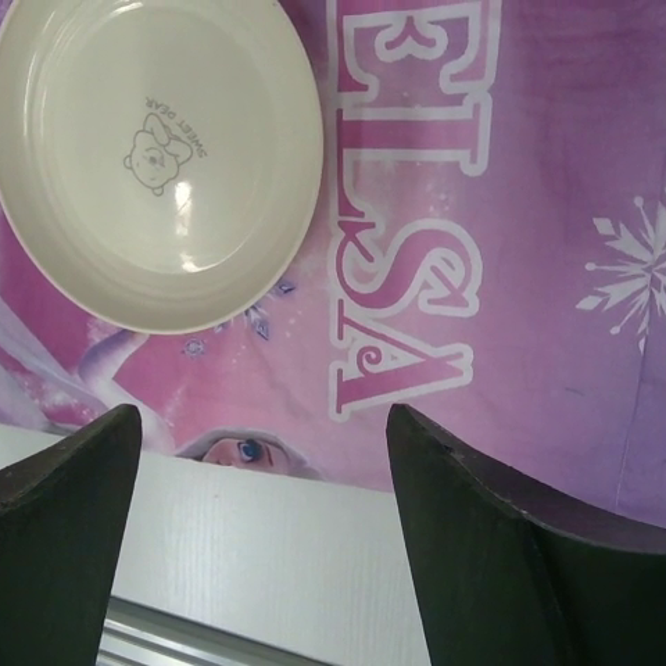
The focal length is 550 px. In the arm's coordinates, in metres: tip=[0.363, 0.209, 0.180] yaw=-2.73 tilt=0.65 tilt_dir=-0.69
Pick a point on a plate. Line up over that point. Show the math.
Plate: at (154, 125)
Going straight down, the gripper lands at: (362, 290)
Offset right in the image ≈ -0.117 m
Offset up in the image ≈ 0.085 m
Image right, in the arm's axes = (cos(yaw), sin(yaw)) = (cos(-2.73), sin(-2.73)) = (-0.916, -0.400)
Image up, in the arm's axes = (-sin(yaw), cos(yaw)) = (0.400, -0.916)
Move = offset right × image right + offset up × image up = -0.117 × (-0.916, -0.400) + 0.085 × (0.400, -0.916) = (0.141, -0.031) m
Goal = tip + move = (0.363, 0.209) + (0.141, -0.031) = (0.504, 0.178) m
Distance to move = √(0.141² + (-0.031)²) = 0.144 m
Already lined up (within 0.02 m)? 0.144 ≥ 0.02, so no
